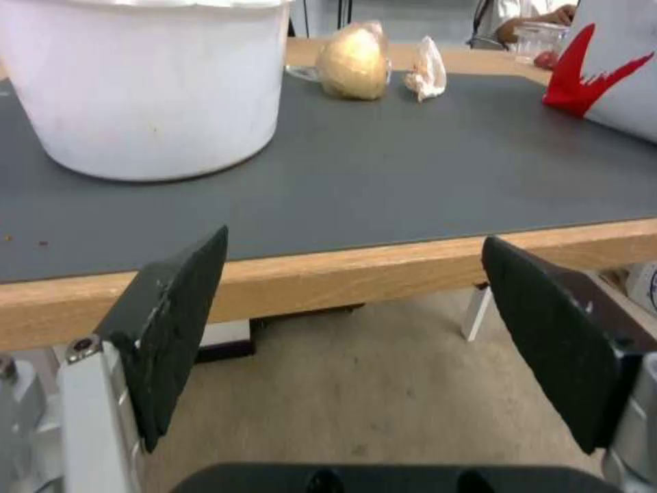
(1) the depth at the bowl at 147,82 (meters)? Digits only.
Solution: 0.188
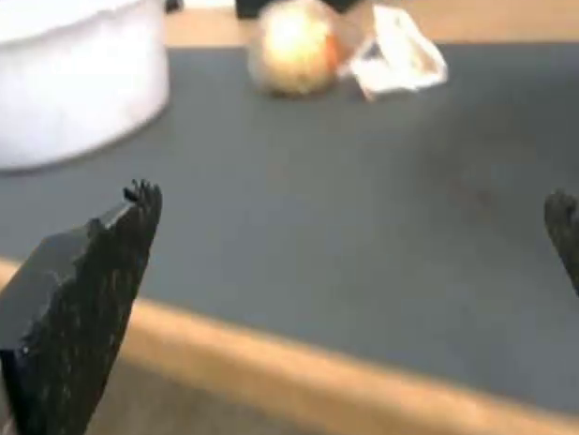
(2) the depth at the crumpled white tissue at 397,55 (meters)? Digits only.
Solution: 0.410
